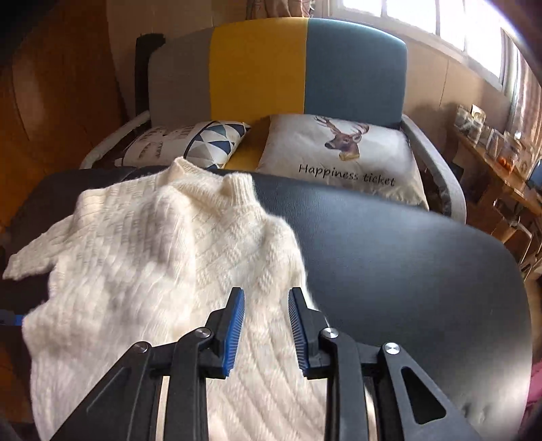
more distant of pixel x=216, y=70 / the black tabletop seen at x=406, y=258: pixel x=216, y=70
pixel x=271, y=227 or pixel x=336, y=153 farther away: pixel x=336, y=153
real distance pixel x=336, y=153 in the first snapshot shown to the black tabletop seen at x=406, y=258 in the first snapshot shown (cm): 40.0
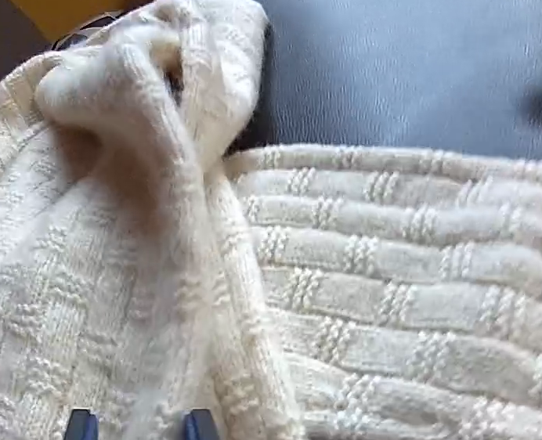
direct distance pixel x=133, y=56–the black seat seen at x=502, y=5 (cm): 22.3
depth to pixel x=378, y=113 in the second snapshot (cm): 24.9
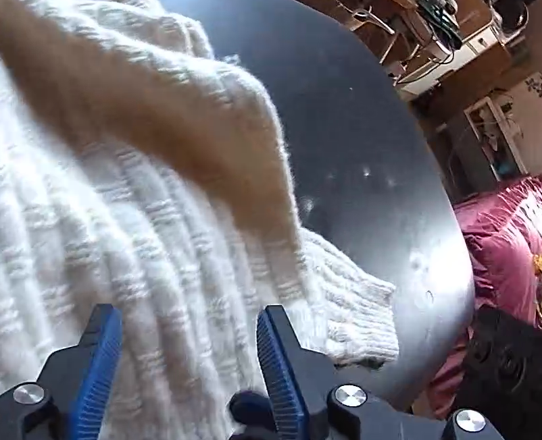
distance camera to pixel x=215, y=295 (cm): 21.5
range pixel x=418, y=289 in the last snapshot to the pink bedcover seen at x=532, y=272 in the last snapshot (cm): 66.7
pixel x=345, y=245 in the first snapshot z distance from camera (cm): 24.2
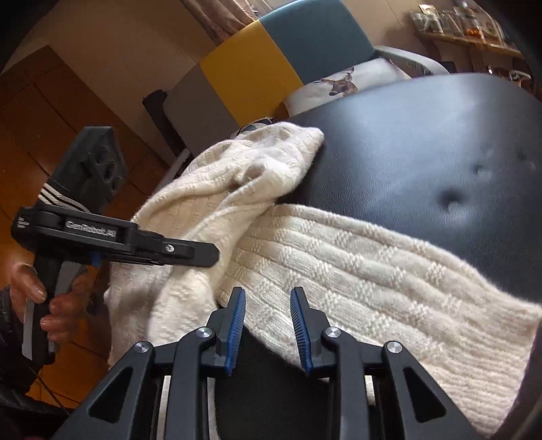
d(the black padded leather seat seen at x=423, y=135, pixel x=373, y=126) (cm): 7.2
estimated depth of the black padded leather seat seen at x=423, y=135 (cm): 15.8
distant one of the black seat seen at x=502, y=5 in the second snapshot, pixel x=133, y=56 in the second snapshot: black seat seen at x=502, y=5 in the second snapshot
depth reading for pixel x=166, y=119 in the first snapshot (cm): 80.0
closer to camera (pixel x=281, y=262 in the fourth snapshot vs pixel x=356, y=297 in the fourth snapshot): pixel x=356, y=297 in the fourth snapshot
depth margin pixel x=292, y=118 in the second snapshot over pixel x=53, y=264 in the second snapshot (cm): 9.3
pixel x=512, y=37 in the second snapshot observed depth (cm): 23.8
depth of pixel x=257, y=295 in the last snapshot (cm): 16.1
